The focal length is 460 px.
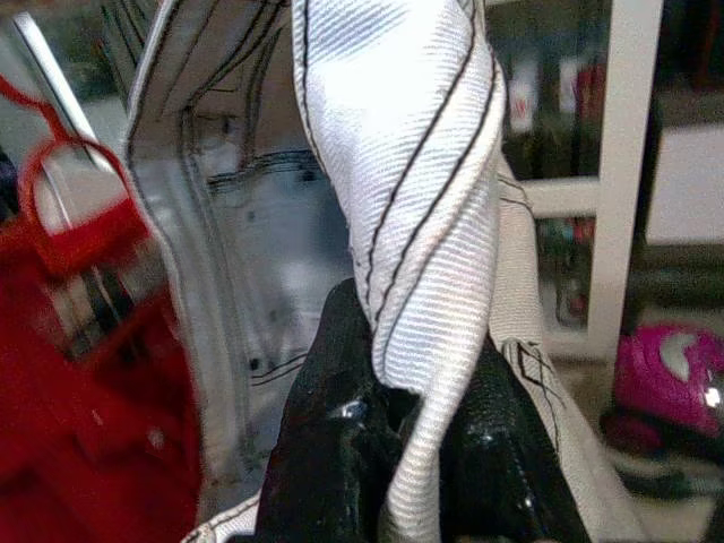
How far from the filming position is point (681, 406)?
0.778 m

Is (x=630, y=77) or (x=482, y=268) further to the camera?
(x=630, y=77)

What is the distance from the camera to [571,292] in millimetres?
914

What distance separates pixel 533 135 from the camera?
758 millimetres

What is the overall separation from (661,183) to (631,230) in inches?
3.44

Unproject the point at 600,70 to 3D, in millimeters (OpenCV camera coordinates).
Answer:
(355, -303, 673)

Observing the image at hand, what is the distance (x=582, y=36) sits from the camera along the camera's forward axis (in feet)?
2.171

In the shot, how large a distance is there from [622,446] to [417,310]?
3.316ft

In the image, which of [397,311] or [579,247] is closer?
[397,311]

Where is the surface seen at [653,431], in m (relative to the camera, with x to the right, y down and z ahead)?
(0.534, 0.297, 0.831)

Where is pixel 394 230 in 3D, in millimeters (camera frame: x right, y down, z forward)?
(4, -5, 59)

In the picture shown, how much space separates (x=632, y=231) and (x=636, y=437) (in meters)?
0.394

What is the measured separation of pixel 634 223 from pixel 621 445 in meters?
0.434

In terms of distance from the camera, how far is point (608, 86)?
66.7 cm

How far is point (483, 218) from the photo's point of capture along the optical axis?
0.198 feet

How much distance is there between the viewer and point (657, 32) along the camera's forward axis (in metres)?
0.617

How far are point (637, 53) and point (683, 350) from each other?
50.1cm

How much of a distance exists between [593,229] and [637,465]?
459mm

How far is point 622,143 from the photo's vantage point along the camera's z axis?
2.231ft

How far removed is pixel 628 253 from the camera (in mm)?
794

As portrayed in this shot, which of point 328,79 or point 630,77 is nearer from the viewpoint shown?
point 328,79
